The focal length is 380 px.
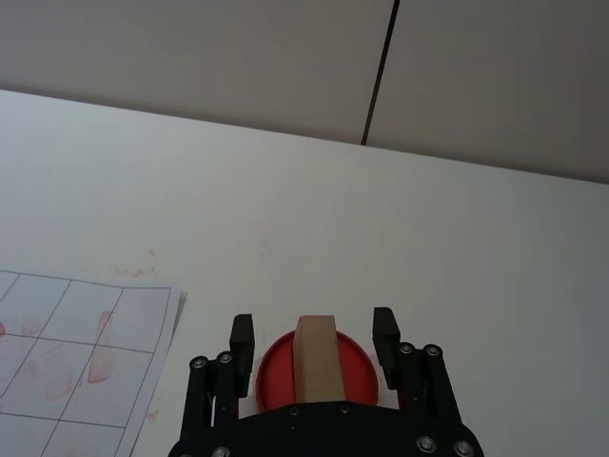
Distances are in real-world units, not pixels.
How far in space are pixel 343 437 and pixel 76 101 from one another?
1.323 ft

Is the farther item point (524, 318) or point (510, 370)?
point (524, 318)

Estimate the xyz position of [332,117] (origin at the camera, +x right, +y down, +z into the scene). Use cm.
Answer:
(2.9, -10.2, 34.5)

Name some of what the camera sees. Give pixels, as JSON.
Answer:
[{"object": "stamp", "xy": [318, 360]}]

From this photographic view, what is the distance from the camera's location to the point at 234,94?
1.127 feet

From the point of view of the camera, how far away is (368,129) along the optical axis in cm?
34.8

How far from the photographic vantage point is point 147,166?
12.12 inches

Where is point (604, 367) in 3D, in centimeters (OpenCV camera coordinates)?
(18.5, 8.4, 22.7)

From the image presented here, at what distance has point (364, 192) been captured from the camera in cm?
30.9

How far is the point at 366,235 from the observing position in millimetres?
281

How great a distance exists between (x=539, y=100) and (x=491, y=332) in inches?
7.76

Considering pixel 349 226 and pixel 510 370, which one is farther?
pixel 349 226

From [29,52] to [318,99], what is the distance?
10.64 inches

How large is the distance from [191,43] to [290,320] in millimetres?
245

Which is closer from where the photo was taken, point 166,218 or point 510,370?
point 510,370

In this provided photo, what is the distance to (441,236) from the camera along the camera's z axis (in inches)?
11.31

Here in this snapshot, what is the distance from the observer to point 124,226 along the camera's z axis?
0.879ft

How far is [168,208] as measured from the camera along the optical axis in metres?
0.281
